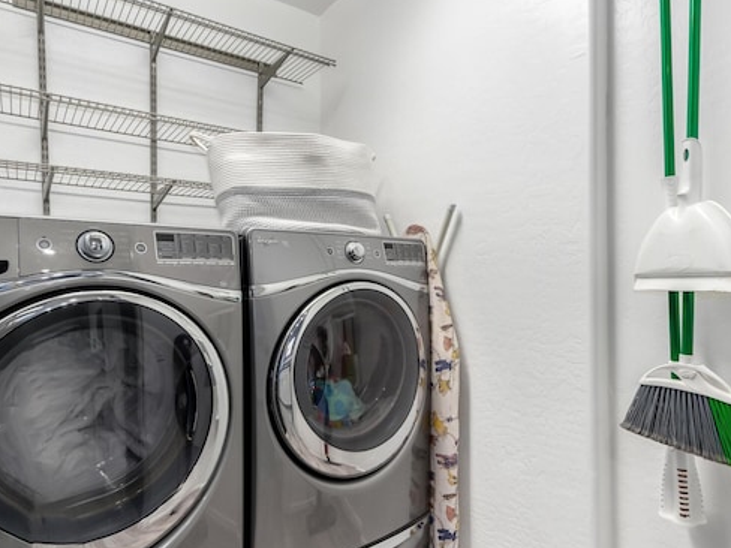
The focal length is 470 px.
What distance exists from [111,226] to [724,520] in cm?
144

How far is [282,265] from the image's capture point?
3.99ft

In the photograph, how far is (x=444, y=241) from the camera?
5.04 feet

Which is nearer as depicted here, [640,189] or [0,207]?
[640,189]

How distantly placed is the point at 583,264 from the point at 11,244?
1.27 m

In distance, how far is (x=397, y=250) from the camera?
146 cm

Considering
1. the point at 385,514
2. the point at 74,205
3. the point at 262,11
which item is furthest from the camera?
the point at 262,11

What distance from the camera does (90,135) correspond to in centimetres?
176

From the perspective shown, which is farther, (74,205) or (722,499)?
(74,205)

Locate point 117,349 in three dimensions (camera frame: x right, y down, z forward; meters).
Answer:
(-0.54, 0.17, 1.01)

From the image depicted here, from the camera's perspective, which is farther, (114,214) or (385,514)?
(114,214)

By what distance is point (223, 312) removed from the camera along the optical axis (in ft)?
3.68

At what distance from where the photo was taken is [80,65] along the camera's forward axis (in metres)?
1.73

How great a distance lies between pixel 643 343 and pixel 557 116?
24.2 inches

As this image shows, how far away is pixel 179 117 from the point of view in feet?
6.32

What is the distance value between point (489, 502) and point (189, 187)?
160cm

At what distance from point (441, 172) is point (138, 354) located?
108cm

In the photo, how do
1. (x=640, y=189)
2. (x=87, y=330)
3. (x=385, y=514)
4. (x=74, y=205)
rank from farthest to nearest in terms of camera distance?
(x=74, y=205)
(x=385, y=514)
(x=640, y=189)
(x=87, y=330)

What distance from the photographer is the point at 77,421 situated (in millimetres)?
983

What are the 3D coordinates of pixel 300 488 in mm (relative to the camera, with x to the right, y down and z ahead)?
(-169, 552, 1202)

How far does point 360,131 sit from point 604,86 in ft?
3.40

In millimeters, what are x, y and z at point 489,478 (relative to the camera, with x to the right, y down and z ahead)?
(366, 608, 1408)

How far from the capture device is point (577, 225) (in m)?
1.20
